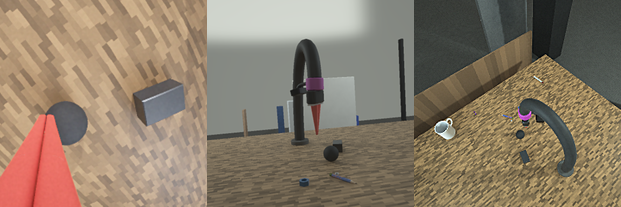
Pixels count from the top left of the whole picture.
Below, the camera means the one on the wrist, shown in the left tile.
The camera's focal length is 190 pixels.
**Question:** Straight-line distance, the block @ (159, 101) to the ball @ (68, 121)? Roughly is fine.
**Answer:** 5 inches

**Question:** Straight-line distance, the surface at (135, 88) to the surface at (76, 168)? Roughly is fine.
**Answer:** 6 inches

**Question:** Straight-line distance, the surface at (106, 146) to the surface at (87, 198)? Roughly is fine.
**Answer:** 5 inches

